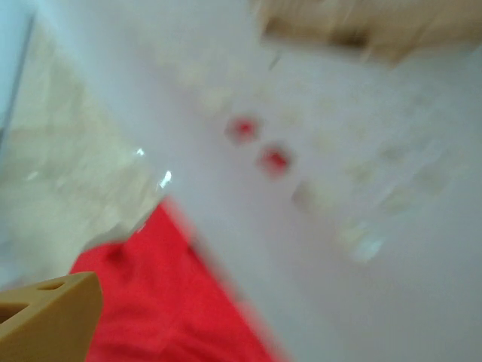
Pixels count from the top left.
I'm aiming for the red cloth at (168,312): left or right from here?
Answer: Left, I think.
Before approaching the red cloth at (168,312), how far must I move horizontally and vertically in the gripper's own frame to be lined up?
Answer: Go 7.6 cm left and 19.0 cm down.
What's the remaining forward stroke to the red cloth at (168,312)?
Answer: Estimated 14.3 cm.
